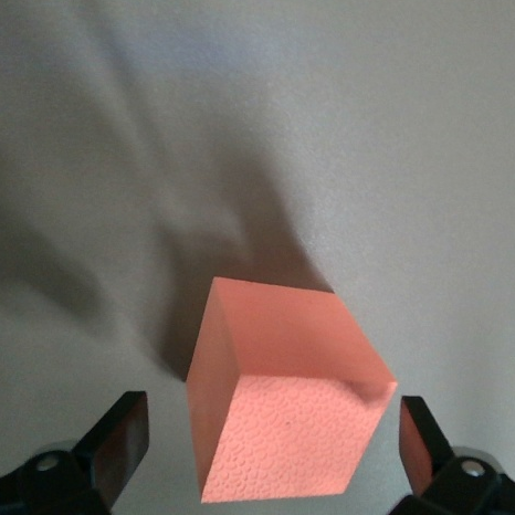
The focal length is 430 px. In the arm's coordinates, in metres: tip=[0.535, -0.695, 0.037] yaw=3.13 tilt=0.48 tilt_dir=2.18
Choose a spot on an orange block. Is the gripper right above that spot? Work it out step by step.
Orange block: pixel (288, 409)
Going straight down, the gripper lands at: (275, 416)
Error right in the image: about 0.002 m
Error up in the image: about 0.021 m
Image right, in the arm's axes = (cos(yaw), sin(yaw)) = (cos(3.13), sin(3.13)) = (-1.000, 0.012)
Image up, in the arm's axes = (-sin(yaw), cos(yaw)) = (-0.012, -1.000)
Move = error right * image right + error up * image up = 0.002 * (-1.000, 0.012) + 0.021 * (-0.012, -1.000) = (-0.002, -0.021) m
Goal = tip + move = (0.535, -0.695) + (-0.002, -0.021) = (0.533, -0.716) m
Distance to move = sqrt((-0.002)^2 + (-0.021)^2) = 0.021 m
Lined up (within 0.02 m)? 0.021 >= 0.02, so no
